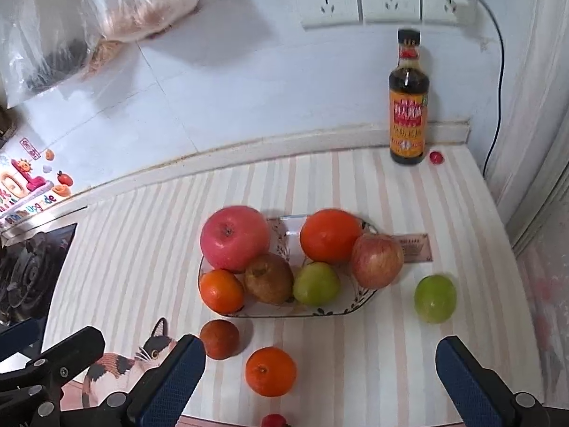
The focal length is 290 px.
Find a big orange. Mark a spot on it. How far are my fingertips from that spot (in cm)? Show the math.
Where the fingertips would meet: pixel (321, 336), depth: about 12.9 cm
Big orange: pixel (330, 235), depth: about 35.6 cm
Forward = object depth - fingertip depth = 35.6 - 12.9 = 22.7 cm
Right of the fingertips: about 1.2 cm
Down from the fingertips: about -6.2 cm
Straight-line distance = sqrt(forward^2 + right^2 + down^2) = sqrt(22.7^2 + 1.2^2 + (-6.2)^2) = 23.6 cm
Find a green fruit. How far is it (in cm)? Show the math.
Position in the image: (315, 283)
Opposite edges: (293, 285), (341, 285)
Size in the image = 341 - 293 = 48 px
True size: about 5.8 cm
Distance = focal length * true size / size in the image = 290 * 5.8 / 48 = 35.0 cm
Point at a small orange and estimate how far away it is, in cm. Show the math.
Position in the image: (222, 291)
Opposite edges: (216, 270), (228, 314)
Size in the image = sqrt((228 - 216)^2 + (314 - 270)^2) = 46 px
True size: about 5.9 cm
Distance = focal length * true size / size in the image = 290 * 5.9 / 46 = 37.2 cm
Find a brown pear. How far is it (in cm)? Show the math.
Position in the image: (268, 277)
Opposite edges: (266, 303), (270, 252)
Size in the image = sqrt((270 - 266)^2 + (303 - 252)^2) = 51 px
True size: about 6.6 cm
Distance = focal length * true size / size in the image = 290 * 6.6 / 51 = 37.5 cm
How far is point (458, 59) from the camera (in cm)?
35.5
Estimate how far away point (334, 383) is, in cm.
33.9
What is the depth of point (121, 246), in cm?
52.0
